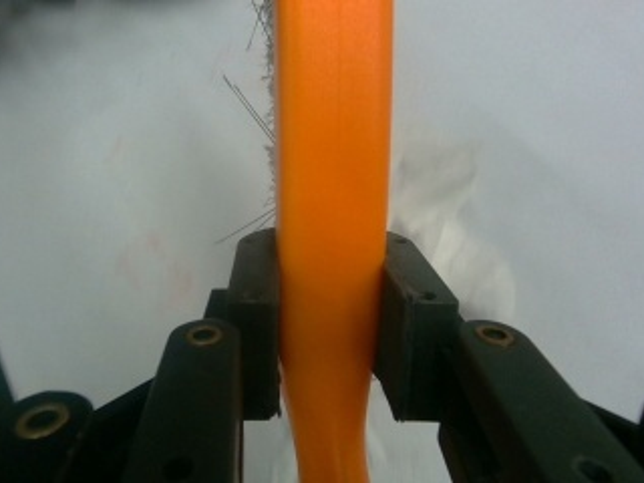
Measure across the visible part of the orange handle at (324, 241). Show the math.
True span ≈ 2.1 cm
Endpoints: (278, 241), (383, 241)
Span in the image = 383 - 278 = 105 px
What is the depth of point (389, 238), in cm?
10.7
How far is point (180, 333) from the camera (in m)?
0.072
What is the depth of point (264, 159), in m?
0.272
